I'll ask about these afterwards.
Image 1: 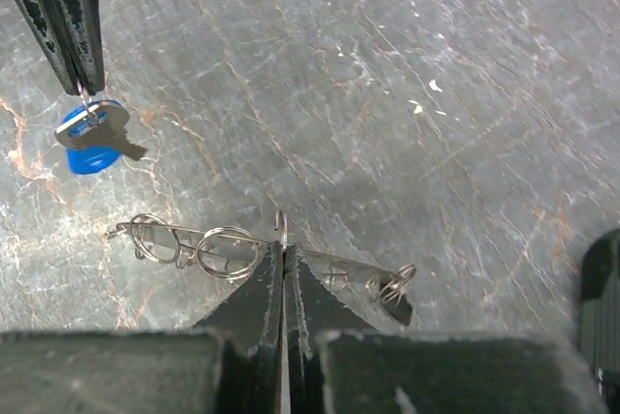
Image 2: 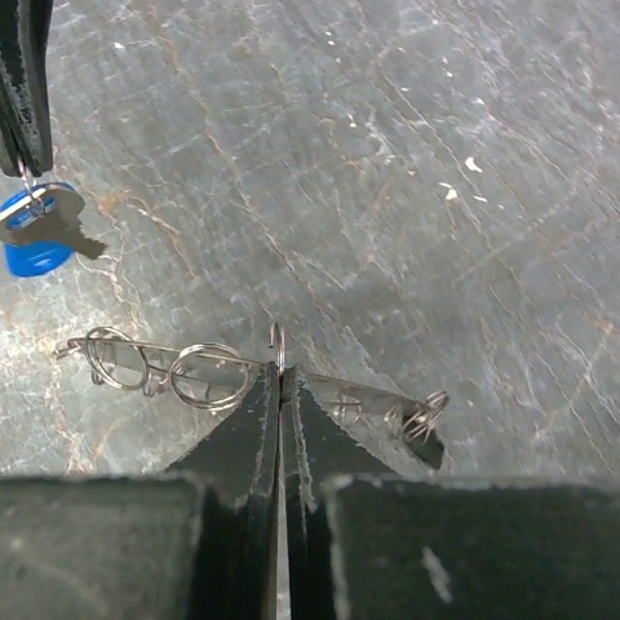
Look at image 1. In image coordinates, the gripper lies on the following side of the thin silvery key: right.
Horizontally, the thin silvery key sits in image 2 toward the left.
